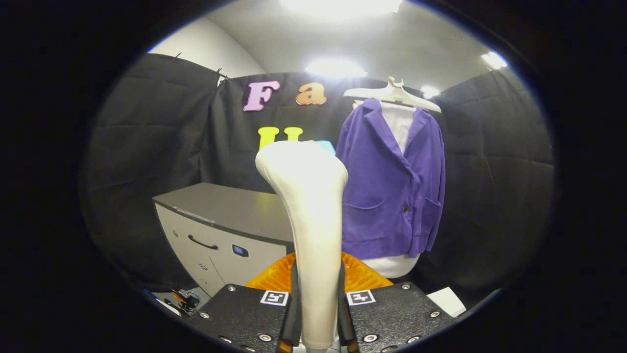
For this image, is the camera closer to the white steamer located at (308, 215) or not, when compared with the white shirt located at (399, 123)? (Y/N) Y
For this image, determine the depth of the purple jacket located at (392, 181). The purple jacket located at (392, 181) sits about 0.39m away.
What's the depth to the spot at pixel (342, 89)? The camera is 0.94m from the spot at pixel (342, 89).
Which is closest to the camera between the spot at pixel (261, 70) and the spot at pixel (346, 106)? The spot at pixel (346, 106) is nearer the lens.
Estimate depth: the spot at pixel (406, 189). It's 0.38m away.
